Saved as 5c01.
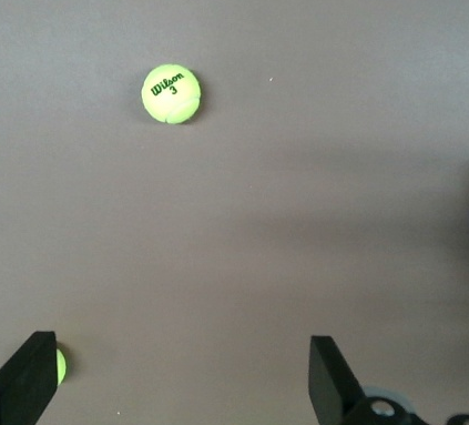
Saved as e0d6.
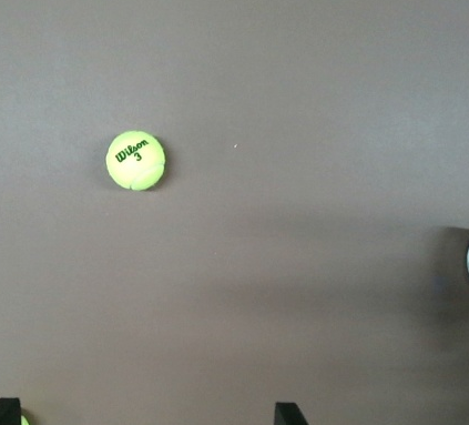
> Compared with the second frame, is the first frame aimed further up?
No.
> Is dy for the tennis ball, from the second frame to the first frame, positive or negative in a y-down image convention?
Negative.
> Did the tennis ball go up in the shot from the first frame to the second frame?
No.
